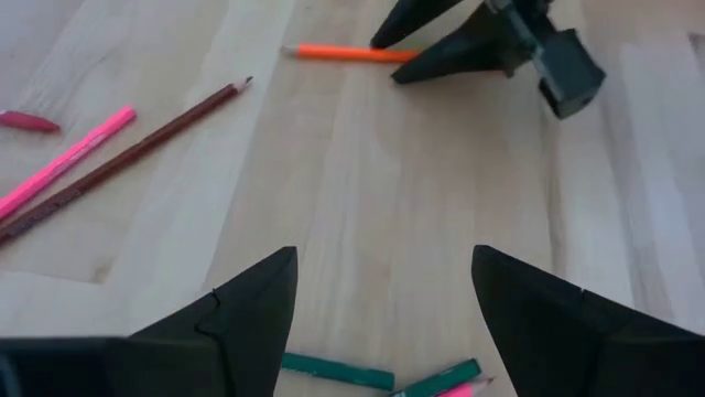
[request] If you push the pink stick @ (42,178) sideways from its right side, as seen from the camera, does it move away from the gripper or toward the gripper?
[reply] Away from the gripper
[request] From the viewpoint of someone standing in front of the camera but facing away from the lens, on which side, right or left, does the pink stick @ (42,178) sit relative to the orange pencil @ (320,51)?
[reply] Left
